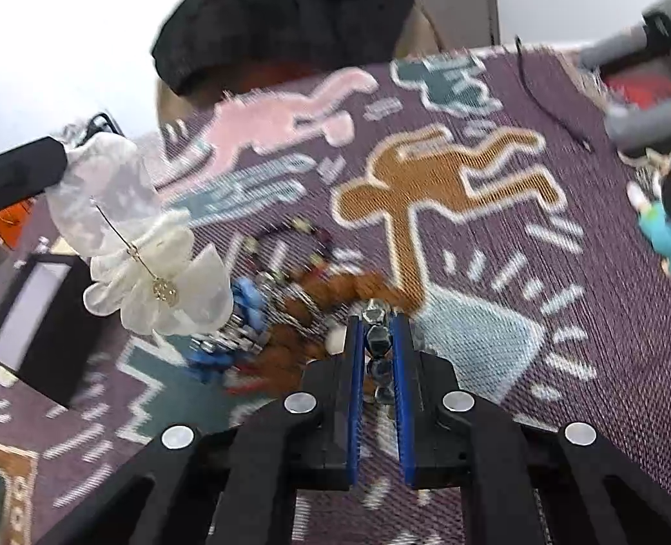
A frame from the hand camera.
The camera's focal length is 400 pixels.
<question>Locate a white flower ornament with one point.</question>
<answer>(160, 283)</answer>
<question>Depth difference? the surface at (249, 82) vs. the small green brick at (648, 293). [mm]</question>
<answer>Not in the image.</answer>
